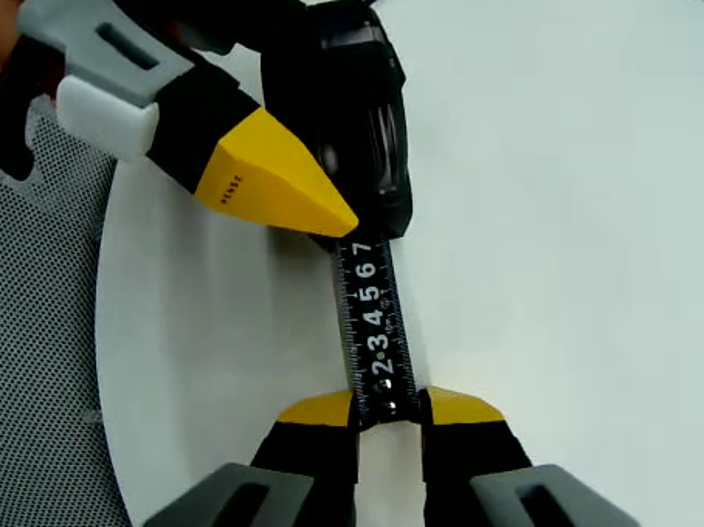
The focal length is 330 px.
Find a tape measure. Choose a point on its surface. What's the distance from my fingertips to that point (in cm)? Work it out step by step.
Where the fingertips would meet: at (401, 387), depth ≈ 12.5 cm
Tape measure: at (376, 344), depth ≈ 11.8 cm
Ahead = object depth − fingertip depth = 11.8 − 12.5 = -0.7 cm
Right of the fingertips ≈ -1.0 cm
Down from the fingertips ≈ -2.2 cm
Total distance = √(ahead² + right² + down²) = √((-0.7)² + (-1.0)² + (-2.2)²) = 2.5 cm
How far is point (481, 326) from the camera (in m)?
0.134
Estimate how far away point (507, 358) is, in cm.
12.8
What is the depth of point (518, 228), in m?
0.149
